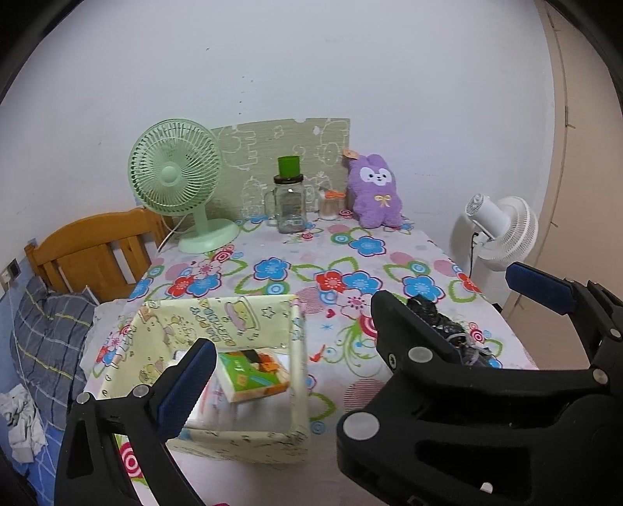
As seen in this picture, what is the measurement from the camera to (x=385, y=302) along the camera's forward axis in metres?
0.09

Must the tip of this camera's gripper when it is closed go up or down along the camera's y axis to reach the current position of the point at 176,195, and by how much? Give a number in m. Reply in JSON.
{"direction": "up", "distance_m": 0.191}

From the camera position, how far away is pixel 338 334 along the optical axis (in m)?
0.33

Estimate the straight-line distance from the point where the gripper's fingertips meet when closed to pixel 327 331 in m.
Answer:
0.21

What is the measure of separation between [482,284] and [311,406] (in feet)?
3.97

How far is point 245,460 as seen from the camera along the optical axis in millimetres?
163

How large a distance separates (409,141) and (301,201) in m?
0.40

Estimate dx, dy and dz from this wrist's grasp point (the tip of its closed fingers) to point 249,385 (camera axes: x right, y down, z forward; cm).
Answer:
(-6.1, 7.4, 7.6)

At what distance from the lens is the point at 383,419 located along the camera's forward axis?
0.05m

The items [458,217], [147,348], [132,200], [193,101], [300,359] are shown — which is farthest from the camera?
[458,217]

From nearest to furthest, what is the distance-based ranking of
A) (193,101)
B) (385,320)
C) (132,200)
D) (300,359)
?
(385,320)
(300,359)
(193,101)
(132,200)

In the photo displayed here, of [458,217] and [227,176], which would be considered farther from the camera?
[458,217]

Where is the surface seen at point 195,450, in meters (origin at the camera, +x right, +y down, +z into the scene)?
(-0.105, 0.158, 0.149)

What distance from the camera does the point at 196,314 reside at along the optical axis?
24.7cm

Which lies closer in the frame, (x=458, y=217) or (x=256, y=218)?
(x=256, y=218)

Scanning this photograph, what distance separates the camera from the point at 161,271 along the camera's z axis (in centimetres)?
47.3

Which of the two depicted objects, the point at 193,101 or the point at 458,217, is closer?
the point at 193,101

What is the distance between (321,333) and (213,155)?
1.264 ft

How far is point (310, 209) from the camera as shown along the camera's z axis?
71.0cm

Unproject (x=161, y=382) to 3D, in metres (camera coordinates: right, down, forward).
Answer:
(-0.059, 0.042, 0.071)

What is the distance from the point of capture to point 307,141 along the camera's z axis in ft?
1.95

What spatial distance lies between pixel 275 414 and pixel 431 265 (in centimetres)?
40.4

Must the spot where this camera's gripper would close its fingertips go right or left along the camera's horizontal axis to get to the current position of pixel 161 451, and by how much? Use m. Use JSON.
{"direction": "left", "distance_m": 0.043}

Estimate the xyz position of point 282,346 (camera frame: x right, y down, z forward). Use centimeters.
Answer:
(-3.8, 9.0, 27.9)

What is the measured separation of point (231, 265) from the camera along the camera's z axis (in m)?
0.48

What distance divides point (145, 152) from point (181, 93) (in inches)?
10.88

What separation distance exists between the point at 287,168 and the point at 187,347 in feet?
1.39
